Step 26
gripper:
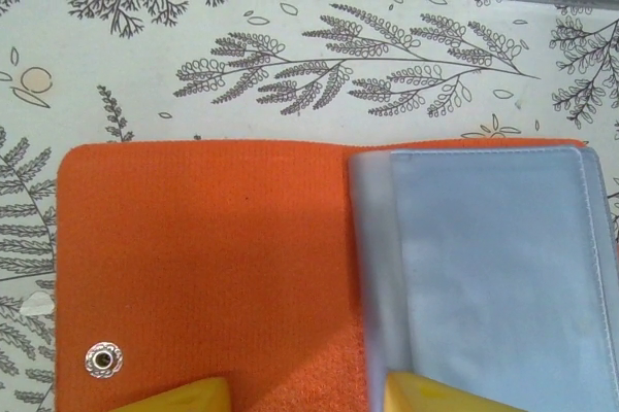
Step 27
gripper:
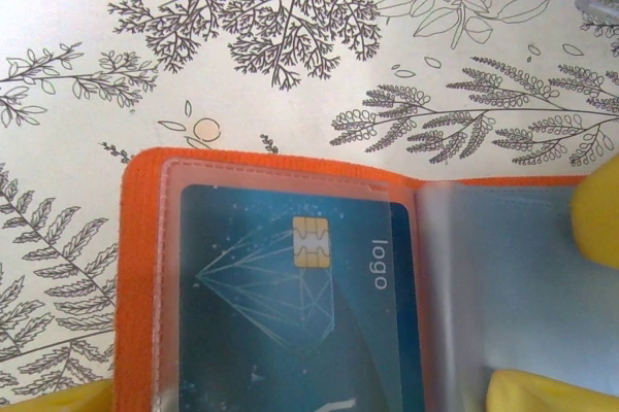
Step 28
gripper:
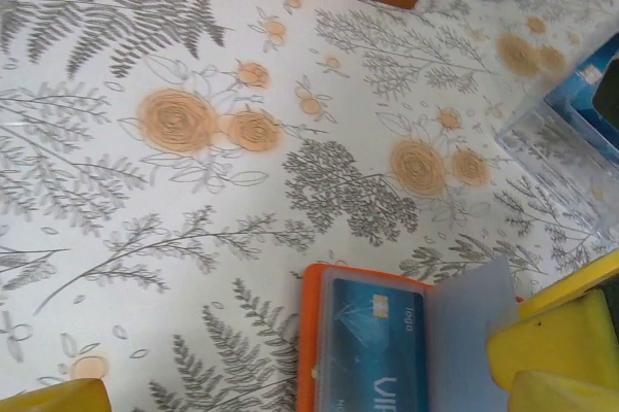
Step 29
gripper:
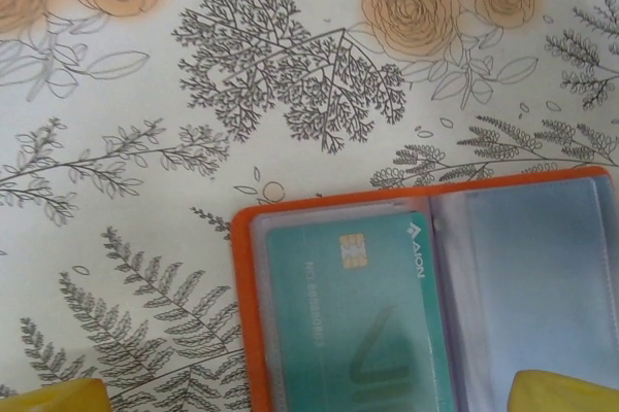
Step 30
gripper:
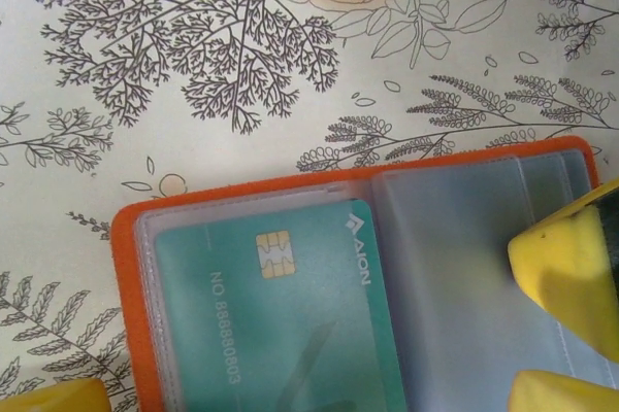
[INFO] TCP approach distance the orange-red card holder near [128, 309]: 0.02 m
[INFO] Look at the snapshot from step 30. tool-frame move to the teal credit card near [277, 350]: left: 0.01 m, then up: 0.00 m, then forward: 0.01 m
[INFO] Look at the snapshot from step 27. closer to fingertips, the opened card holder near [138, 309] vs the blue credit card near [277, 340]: the blue credit card
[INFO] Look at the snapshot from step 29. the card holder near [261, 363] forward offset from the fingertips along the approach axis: 0.03 m
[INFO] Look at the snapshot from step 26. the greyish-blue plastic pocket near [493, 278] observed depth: 0.10 m
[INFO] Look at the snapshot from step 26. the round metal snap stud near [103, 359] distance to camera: 0.09 m
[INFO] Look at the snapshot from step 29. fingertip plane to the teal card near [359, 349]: 0.03 m
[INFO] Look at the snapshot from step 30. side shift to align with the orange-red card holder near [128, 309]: left: 0.05 m
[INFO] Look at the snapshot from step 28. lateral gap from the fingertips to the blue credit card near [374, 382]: right: 0.03 m
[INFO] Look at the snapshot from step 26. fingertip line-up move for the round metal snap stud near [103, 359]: left: 0.05 m, then up: 0.01 m
